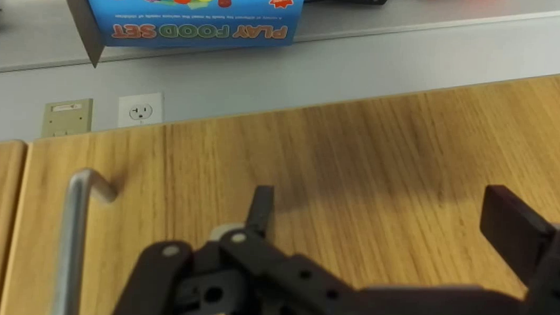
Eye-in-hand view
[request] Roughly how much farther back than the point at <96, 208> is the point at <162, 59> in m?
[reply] 0.496m
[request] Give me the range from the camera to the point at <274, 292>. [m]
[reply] 0.092m
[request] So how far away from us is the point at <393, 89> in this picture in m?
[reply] 0.647m
